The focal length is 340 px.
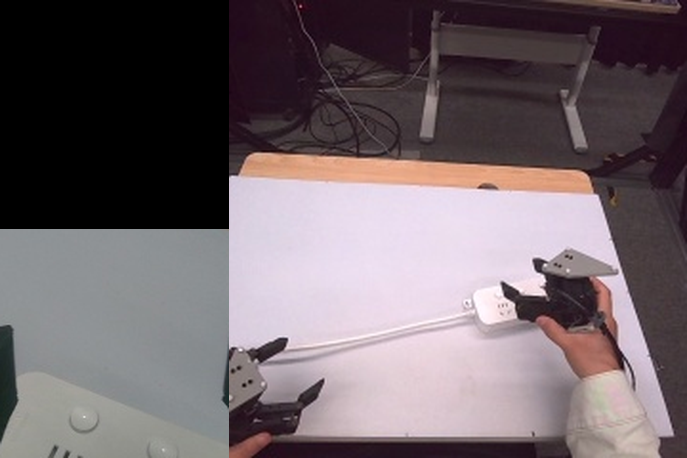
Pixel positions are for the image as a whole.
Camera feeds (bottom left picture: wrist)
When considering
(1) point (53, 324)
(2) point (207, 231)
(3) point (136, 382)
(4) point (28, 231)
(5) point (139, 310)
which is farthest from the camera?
(2) point (207, 231)

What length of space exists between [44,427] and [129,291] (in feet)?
0.498

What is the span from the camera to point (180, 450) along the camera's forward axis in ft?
0.557

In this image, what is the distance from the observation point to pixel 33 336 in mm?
241

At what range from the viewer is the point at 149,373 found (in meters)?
0.234

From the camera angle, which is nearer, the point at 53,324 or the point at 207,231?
the point at 53,324

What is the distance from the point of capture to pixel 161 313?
27.1 centimetres

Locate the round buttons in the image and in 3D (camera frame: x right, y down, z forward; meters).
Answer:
(85, 418), at (-0.015, 0.038, 0.171)

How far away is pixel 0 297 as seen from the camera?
26.0cm

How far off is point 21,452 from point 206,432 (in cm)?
11.4

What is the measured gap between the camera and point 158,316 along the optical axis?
269mm

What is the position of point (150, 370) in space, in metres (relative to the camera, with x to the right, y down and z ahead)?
(0.024, 0.018, 0.236)

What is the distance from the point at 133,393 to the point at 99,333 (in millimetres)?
54

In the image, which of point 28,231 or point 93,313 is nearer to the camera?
point 93,313

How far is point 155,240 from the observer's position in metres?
0.332

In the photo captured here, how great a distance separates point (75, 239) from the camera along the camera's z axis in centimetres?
31.9

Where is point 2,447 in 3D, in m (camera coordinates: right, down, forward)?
(-0.053, 0.050, 0.158)
